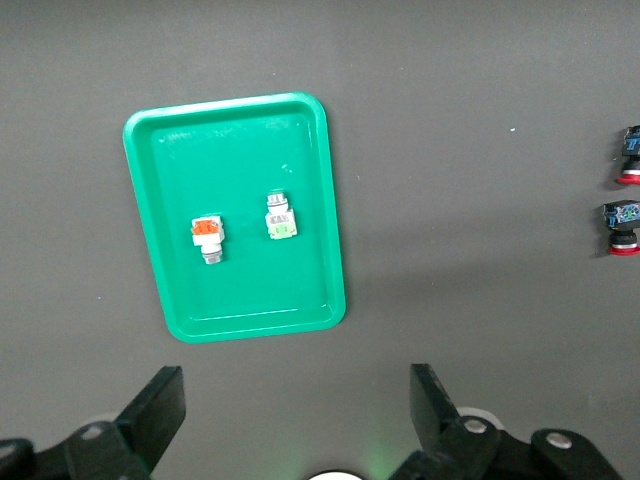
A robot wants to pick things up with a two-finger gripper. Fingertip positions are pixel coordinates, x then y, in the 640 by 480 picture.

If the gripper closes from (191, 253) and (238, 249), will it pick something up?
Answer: Yes

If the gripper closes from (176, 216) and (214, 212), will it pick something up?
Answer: No

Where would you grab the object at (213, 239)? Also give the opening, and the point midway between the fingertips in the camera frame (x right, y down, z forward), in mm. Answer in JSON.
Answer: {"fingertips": [[193, 258], [234, 214]], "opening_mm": 89, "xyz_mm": [-155, -11, 552]}

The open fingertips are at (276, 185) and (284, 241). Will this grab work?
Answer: Yes

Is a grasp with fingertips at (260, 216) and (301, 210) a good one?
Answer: Yes

